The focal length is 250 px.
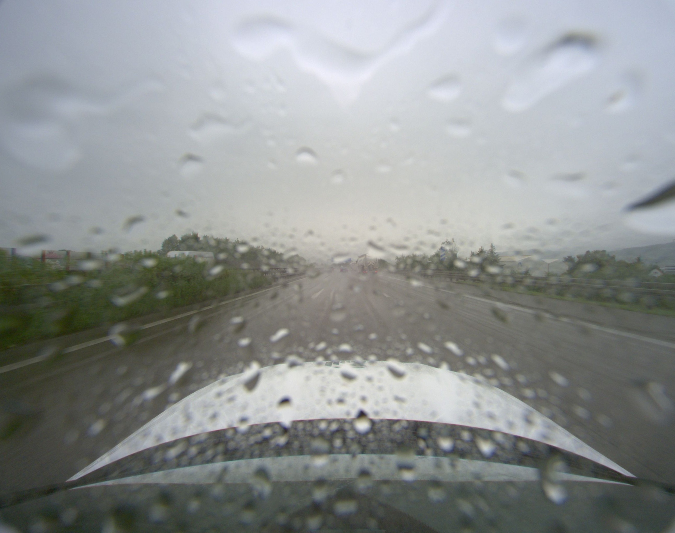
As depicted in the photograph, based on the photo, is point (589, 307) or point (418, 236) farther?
point (418, 236)

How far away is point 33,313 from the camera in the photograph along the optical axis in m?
5.42

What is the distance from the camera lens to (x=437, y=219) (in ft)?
93.7

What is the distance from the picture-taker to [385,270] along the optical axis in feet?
135

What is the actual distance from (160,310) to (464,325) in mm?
9620

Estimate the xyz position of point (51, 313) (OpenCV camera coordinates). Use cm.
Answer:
(-651, 107, 565)

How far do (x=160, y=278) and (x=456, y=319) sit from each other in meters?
10.1

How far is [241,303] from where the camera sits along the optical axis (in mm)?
15513

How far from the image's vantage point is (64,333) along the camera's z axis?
5789 mm

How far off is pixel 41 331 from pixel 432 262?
29.1 metres

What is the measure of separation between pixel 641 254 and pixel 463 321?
17.8 meters

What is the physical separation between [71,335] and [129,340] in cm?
195

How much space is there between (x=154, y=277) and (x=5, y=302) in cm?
380

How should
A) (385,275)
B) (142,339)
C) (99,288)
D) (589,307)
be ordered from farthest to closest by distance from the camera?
(385,275), (589,307), (142,339), (99,288)

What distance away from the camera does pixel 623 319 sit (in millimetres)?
6845

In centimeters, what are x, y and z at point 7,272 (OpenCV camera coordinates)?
(-682, 14, 515)

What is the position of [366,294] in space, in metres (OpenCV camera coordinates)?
(3.94, 4.76, 41.43)

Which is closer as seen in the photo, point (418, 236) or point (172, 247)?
point (418, 236)

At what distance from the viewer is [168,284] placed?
32.2ft

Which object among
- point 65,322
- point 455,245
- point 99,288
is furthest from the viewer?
point 455,245

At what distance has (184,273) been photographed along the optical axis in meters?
10.6

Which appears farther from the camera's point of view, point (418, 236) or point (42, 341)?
point (418, 236)

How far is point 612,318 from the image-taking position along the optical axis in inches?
276
